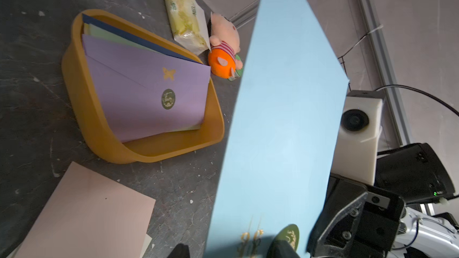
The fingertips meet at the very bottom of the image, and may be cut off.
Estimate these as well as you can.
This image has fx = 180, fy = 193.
* **the storage box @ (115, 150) left/right of gripper:** Left.
* **the storage box forward distance from tips along the gripper's axis:** 10.7 cm.
* **camera range to the light blue paper envelope @ (284, 127):** 8.2 cm.
* **jaw alignment to the light blue paper envelope @ (284, 127):** 2.4 cm right, 6.1 cm up.
